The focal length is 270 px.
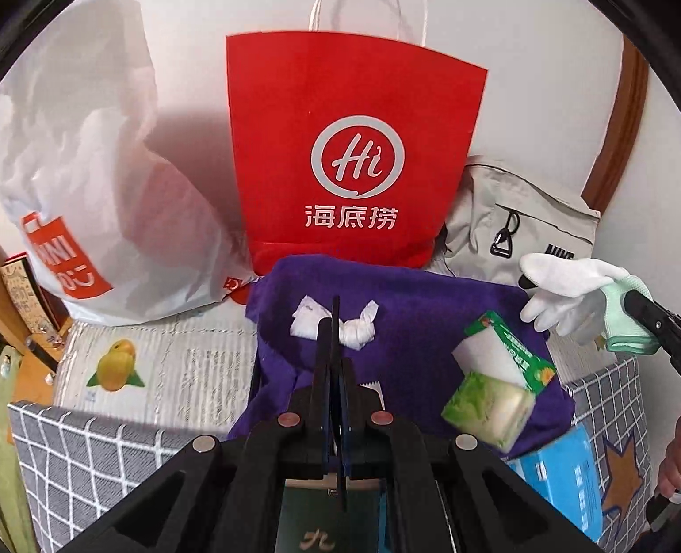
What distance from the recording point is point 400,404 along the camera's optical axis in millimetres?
227

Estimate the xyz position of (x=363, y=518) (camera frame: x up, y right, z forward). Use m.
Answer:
(-0.148, 0.016, 0.117)

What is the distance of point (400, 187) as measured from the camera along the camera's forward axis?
25.5cm

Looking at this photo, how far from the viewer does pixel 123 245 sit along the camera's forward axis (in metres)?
0.156

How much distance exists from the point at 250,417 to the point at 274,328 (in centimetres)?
8.8

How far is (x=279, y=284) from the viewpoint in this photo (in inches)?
10.95

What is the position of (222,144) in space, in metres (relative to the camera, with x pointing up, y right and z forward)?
(0.172, -0.148, 0.295)

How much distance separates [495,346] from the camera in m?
0.247

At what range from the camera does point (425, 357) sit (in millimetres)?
268

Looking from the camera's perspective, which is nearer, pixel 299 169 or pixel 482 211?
pixel 299 169

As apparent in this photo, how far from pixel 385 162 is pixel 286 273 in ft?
0.503

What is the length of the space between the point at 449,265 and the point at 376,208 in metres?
0.164

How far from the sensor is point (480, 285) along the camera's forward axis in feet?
1.036

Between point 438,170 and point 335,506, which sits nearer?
point 335,506

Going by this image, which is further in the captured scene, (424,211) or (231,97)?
(424,211)

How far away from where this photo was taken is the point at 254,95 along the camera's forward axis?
0.580 feet

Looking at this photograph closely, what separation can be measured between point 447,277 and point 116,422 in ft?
1.302
